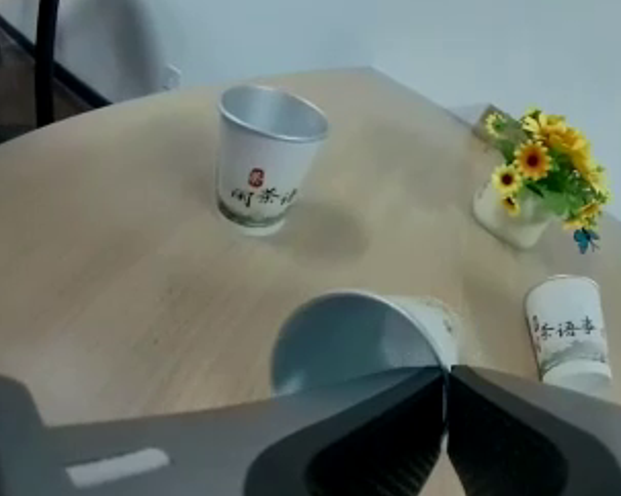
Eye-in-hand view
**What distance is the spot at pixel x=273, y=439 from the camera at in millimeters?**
The depth is 65 millimeters.

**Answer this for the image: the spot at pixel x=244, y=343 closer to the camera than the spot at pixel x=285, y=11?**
Yep.

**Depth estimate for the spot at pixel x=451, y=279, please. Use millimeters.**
Maybe 264 millimeters.

